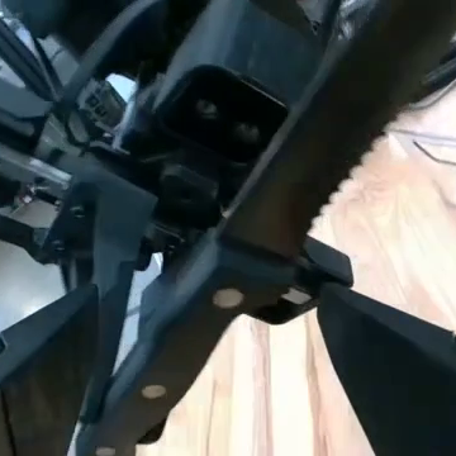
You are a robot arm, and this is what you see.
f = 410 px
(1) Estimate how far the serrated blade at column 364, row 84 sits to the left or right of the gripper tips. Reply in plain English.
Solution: To line the gripper up with the serrated blade, it needs to move 25 millimetres right.
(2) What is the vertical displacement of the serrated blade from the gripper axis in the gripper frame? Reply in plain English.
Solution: In the eye-in-hand camera, the up/down gap between the gripper's aim and the serrated blade is 55 millimetres up.
